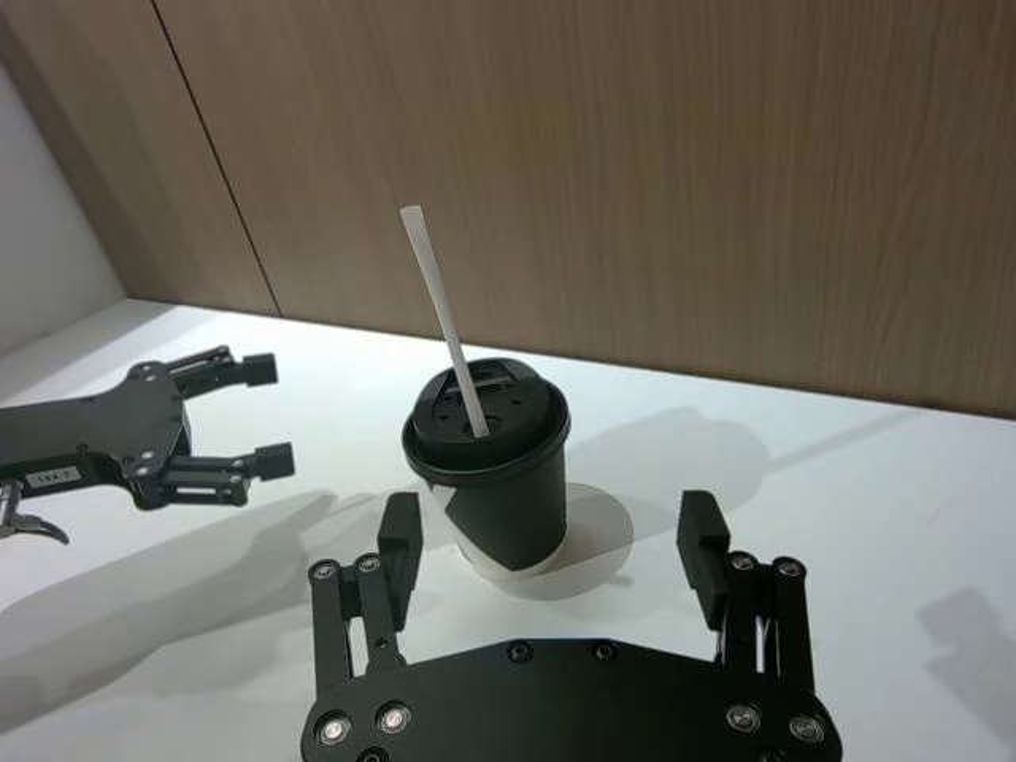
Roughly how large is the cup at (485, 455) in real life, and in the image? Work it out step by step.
Real size ≈ 12.7 cm
Edges: (485, 359), (485, 577)
Apparent size = 577 - 359 = 218 px
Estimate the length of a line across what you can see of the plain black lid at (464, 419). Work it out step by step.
Real size ≈ 8.5 cm
Edges: (403, 439), (558, 390)
Apparent size = √((558 - 403)² + (439 - 390)²) = 163 px
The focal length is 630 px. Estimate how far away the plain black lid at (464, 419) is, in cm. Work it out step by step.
Depth = focal length · real size / apparent size = 630 · 8.5 / 163 = 32.9 cm
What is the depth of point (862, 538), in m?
0.341
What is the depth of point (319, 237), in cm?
64.2
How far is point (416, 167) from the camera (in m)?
0.528
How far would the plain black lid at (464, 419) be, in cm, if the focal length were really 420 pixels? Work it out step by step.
Depth = focal length · real size / apparent size = 420 · 8.5 / 163 = 21.9 cm
